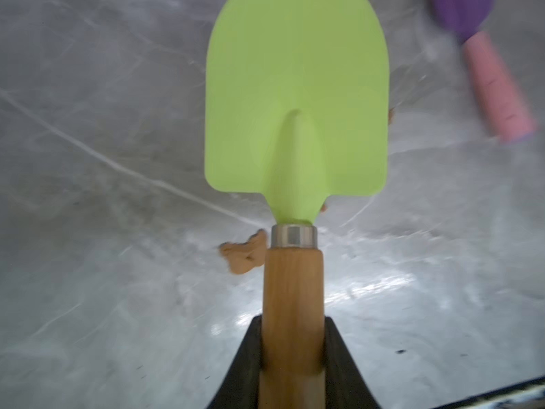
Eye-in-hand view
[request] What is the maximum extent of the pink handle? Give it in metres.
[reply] About 0.100 m
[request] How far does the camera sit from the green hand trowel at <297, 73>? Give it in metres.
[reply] About 0.093 m
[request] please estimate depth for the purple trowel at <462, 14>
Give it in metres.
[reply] About 0.226 m
